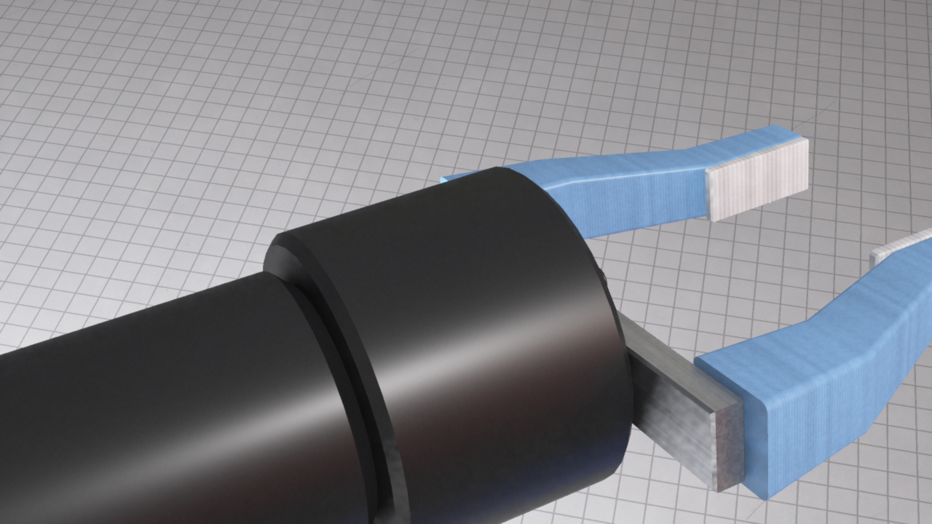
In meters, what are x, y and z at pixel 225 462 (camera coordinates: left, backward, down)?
(0.034, -0.182, 0.028)

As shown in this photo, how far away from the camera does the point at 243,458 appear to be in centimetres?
18.3

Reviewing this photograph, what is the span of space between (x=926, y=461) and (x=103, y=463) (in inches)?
22.31

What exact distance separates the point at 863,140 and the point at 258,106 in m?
0.396

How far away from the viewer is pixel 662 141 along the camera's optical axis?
2.718ft

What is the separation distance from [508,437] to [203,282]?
57.7cm

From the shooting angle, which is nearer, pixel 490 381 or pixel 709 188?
pixel 490 381

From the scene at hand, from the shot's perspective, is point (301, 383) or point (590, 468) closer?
point (301, 383)

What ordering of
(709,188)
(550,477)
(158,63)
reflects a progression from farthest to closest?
1. (158,63)
2. (709,188)
3. (550,477)

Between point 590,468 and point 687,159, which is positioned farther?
point 687,159

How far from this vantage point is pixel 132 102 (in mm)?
860

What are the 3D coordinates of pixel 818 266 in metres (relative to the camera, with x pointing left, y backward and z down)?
(-0.206, -0.753, 0.002)

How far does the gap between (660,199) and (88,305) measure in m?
0.538

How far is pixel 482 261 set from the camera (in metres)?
0.197

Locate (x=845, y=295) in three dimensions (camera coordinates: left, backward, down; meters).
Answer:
(-0.062, -0.211, 0.006)

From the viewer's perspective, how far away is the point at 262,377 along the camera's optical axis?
18.7 centimetres

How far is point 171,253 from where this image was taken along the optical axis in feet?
2.512

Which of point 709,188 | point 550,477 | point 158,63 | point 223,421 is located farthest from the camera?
point 158,63

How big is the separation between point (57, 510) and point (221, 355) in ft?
0.102

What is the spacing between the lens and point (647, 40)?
90.0 centimetres

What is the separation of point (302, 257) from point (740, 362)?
0.068 meters

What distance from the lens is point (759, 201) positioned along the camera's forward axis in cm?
27.1

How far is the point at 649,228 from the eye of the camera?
77.5 cm
